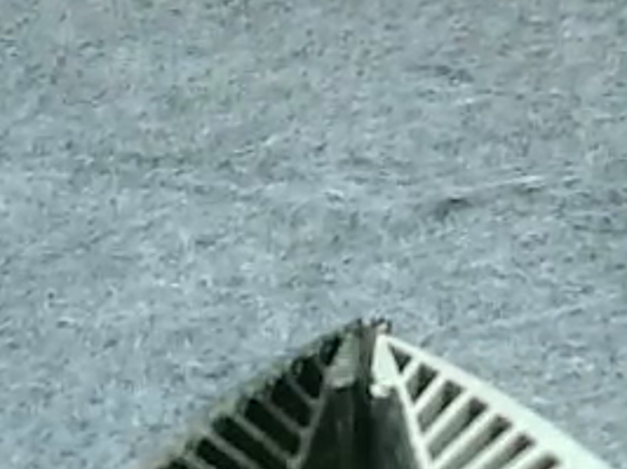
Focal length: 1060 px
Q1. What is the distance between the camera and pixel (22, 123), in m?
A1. 0.265m

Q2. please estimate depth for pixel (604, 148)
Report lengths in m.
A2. 0.217m

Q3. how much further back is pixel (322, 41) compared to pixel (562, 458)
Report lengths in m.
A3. 0.151m

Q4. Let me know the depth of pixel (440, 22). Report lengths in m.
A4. 0.246m

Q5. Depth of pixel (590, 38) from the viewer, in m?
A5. 0.232m

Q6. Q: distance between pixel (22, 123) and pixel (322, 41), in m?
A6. 0.075m

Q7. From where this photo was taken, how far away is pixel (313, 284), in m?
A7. 0.219m

